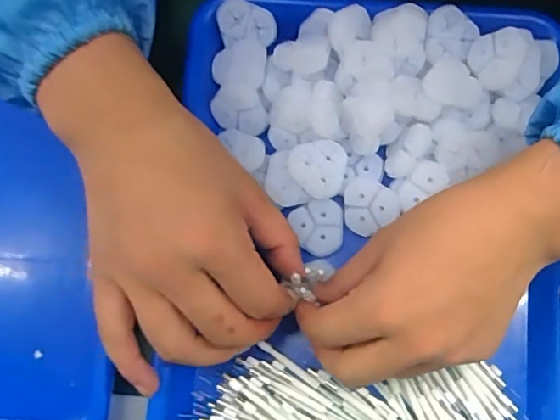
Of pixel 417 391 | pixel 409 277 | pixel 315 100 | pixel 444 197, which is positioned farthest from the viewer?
pixel 315 100

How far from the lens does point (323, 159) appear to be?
34.8cm

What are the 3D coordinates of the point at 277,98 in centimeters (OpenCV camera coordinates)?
(0.0, -7.2, 36.4)

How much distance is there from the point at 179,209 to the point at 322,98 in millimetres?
126

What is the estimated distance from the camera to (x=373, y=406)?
318mm

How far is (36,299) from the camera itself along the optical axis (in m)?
0.377

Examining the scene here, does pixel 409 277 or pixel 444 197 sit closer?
pixel 409 277

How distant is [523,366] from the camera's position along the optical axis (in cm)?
31.3

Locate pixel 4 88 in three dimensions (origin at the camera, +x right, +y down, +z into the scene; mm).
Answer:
(-142, -62, 322)

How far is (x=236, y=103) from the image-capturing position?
36.6 cm

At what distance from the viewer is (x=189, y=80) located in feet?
1.221

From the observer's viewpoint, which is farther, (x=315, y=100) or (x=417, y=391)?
(x=315, y=100)

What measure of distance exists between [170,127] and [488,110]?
19.6 centimetres

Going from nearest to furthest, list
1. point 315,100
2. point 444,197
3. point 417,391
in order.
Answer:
point 444,197, point 417,391, point 315,100

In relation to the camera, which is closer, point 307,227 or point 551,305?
point 551,305

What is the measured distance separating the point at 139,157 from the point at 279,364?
14.9 cm

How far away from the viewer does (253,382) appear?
330 millimetres

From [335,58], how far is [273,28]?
5.1 centimetres

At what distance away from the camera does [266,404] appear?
324mm

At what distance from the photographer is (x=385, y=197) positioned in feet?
1.109

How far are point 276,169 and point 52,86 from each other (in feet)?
0.414

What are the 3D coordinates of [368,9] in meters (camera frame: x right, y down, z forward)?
(0.059, -0.129, 0.359)

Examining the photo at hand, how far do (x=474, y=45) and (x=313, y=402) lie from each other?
0.250m
